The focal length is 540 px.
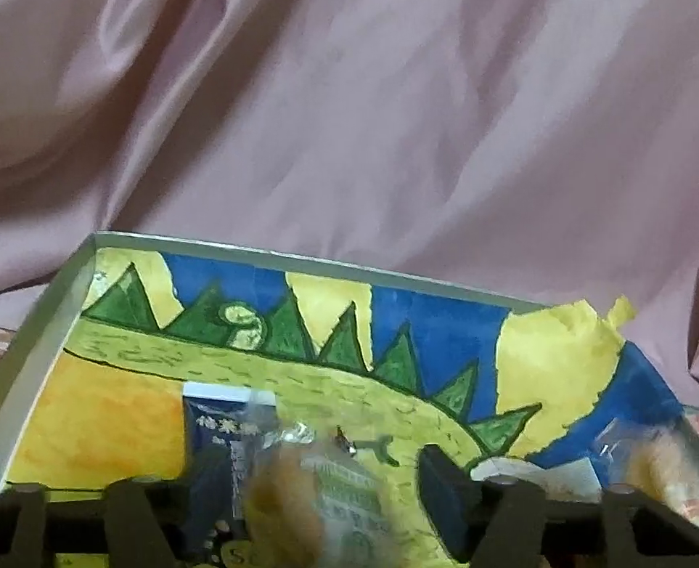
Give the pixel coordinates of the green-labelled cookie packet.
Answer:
(311, 509)

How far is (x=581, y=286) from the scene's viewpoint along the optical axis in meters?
0.51

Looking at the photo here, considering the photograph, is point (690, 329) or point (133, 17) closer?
point (133, 17)

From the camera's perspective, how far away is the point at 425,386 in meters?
0.30

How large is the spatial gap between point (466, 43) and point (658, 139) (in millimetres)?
201

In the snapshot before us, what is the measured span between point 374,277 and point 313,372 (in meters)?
0.08

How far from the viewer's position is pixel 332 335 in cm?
31.9

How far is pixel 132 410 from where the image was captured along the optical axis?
229mm

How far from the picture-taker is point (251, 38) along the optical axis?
377mm

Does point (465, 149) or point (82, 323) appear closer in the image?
point (82, 323)

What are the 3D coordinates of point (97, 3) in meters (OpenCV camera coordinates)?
(-0.131, -0.153, 0.239)

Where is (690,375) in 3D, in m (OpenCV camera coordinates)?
(0.396, 0.098, 0.532)

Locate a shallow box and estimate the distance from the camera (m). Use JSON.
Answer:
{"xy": [28, 356], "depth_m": 0.210}

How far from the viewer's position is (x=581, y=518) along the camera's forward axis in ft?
0.28

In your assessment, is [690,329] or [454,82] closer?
[454,82]

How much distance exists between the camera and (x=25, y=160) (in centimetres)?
27.3

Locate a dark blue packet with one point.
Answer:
(207, 436)

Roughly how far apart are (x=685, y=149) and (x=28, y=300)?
0.56m

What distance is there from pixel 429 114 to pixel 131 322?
0.881ft

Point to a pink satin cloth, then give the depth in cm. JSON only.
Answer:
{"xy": [319, 80], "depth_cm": 40.2}

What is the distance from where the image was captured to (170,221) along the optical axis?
0.40 metres
